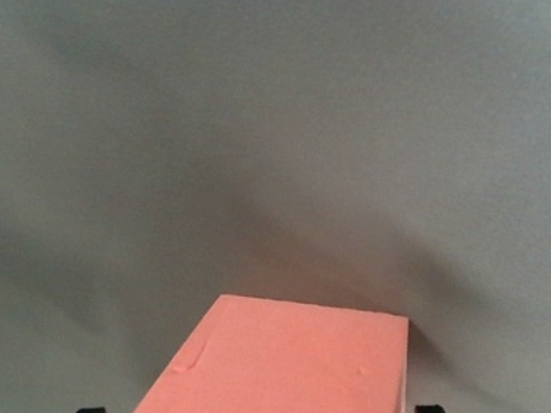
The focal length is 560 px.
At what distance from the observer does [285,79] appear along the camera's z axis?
0.461 feet

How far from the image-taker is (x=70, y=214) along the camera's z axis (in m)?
0.180

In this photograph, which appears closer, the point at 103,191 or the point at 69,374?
the point at 103,191

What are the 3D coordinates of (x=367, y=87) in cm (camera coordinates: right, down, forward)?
(2.2, -2.9, 13.5)

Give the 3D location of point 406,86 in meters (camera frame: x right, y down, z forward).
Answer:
(0.031, -0.028, 0.132)

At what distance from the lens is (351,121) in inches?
5.50

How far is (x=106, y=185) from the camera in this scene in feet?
0.562

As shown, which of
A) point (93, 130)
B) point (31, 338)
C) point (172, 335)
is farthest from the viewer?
point (31, 338)

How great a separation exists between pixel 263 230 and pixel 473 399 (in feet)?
0.260

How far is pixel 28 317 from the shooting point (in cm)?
20.7

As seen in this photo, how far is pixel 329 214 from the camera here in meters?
0.152

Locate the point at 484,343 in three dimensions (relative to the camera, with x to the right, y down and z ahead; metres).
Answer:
(0.058, 0.038, 0.154)

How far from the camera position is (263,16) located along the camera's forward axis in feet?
0.446

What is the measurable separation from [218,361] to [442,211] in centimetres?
6.9

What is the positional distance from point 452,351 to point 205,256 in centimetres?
7.7

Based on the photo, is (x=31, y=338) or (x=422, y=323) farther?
(x=31, y=338)

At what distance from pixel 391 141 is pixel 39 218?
11.7 cm

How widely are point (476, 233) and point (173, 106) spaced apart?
86 millimetres

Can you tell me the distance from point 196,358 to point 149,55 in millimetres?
80

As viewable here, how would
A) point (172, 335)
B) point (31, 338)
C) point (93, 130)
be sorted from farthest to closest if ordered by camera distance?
1. point (31, 338)
2. point (172, 335)
3. point (93, 130)

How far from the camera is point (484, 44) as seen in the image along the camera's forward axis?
0.123 metres

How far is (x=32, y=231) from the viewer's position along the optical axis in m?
0.189

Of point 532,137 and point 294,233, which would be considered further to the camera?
point 294,233
